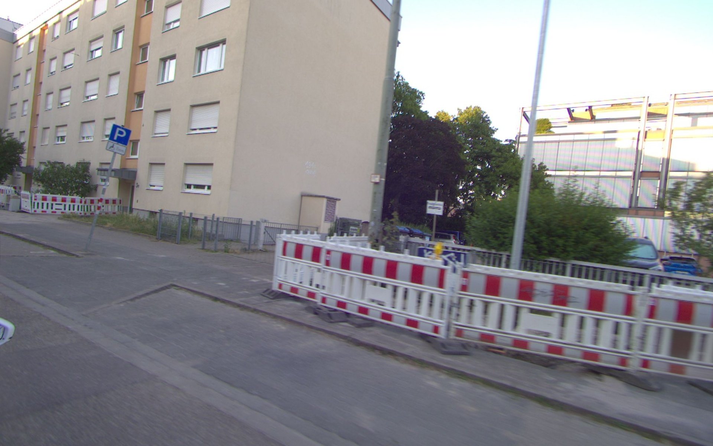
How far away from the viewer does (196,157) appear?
1752cm

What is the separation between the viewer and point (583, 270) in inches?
331

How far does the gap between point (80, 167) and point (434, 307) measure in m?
25.2

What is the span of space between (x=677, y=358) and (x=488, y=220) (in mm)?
4654

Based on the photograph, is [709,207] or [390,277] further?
[709,207]

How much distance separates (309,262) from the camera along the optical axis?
618 cm

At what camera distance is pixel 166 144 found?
19146 mm

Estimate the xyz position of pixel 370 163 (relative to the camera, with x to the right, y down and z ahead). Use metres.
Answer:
(0.84, -4.51, 24.68)

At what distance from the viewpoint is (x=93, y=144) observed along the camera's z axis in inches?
961

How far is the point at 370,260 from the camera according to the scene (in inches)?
212

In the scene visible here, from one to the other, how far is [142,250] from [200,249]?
1.87 meters

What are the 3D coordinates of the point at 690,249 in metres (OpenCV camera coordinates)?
(7.78, 0.37, 8.57)

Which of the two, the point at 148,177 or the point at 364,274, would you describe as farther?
the point at 148,177

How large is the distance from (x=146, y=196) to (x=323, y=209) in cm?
1002

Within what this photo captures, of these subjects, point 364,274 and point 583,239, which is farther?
point 583,239

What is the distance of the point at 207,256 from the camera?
445 inches

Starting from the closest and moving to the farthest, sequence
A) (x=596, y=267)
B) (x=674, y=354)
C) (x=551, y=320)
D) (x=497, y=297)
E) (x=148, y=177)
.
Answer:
(x=497, y=297) < (x=674, y=354) < (x=551, y=320) < (x=596, y=267) < (x=148, y=177)

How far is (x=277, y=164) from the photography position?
1799 cm

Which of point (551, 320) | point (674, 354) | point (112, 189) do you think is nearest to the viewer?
point (674, 354)

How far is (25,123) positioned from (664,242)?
199 ft

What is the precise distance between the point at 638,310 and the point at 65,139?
3529 cm

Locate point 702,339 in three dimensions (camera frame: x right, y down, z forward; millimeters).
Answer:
(4666, 1388, 4974)

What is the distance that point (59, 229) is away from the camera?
13954mm
